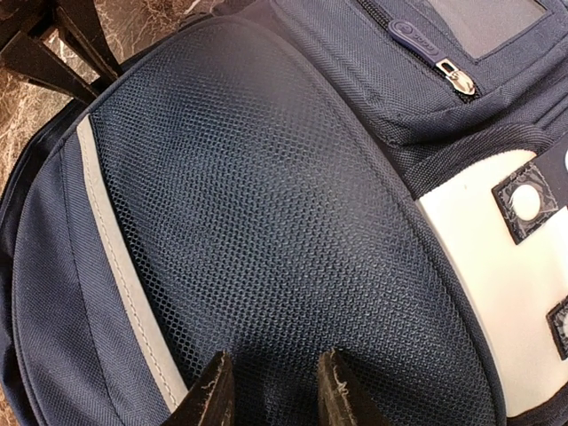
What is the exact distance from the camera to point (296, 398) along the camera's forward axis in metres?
0.09

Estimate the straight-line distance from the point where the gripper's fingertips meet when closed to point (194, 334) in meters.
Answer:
0.03

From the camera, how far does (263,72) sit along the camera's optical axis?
0.11 m

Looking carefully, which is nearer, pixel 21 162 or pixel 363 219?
pixel 363 219

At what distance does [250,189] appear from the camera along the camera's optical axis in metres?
0.10

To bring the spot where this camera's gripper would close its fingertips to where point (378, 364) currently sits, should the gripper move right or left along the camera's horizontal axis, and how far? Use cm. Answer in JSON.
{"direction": "right", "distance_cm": 3.2}

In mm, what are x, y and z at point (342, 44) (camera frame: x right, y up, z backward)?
(29, 75, -119)

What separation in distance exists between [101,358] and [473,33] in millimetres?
223

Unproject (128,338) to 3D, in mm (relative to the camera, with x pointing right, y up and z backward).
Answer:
(-53, -45, -95)

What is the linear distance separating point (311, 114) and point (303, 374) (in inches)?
3.48

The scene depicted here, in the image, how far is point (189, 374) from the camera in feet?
0.30

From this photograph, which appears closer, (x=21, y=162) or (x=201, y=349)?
(x=201, y=349)

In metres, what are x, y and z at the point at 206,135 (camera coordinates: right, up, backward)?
(-0.026, 0.030, -0.111)

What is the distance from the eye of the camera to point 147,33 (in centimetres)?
22.6

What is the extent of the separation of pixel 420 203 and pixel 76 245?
13.9 centimetres

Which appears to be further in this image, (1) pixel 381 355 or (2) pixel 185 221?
(2) pixel 185 221

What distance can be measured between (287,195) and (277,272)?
0.082ft

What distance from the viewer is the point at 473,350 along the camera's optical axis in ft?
0.26

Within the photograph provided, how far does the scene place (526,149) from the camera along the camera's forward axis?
0.10 metres

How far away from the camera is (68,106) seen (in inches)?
6.00

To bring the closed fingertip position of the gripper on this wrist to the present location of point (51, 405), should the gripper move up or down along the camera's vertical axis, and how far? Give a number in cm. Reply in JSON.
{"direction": "down", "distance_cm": 2.8}

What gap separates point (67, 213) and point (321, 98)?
119mm

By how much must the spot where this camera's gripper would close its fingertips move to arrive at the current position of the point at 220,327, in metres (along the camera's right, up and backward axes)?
(-0.019, 0.014, -0.001)

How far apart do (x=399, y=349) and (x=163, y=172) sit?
0.10 m

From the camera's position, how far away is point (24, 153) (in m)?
0.14
